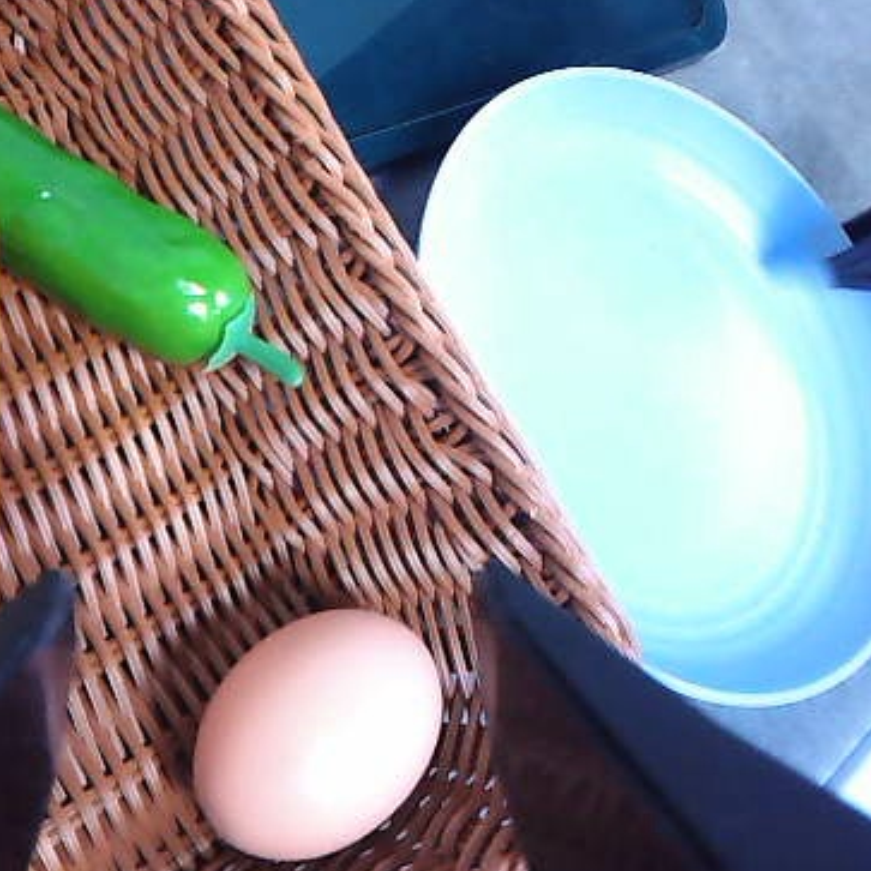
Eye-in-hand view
What width must the gripper clear to close on the egg?
1. 10.4 centimetres
2. 5.7 centimetres
Answer: 2.
The plate or the green pepper, farther from camera?
1. the green pepper
2. the plate
Answer: 2.
